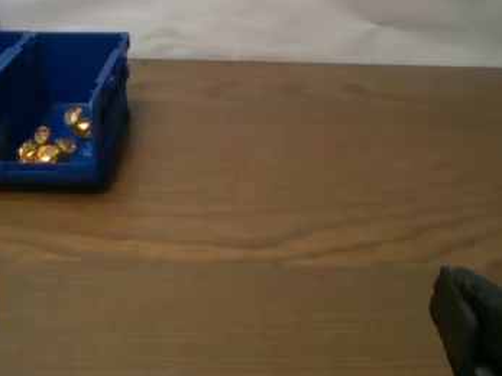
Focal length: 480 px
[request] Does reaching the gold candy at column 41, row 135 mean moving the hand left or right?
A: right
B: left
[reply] B
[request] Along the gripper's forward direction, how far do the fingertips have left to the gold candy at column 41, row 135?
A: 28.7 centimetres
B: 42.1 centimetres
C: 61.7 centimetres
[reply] A
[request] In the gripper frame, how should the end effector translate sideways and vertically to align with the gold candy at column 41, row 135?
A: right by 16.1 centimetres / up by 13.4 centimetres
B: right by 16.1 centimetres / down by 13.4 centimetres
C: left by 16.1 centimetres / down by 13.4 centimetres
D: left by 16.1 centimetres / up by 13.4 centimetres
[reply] C
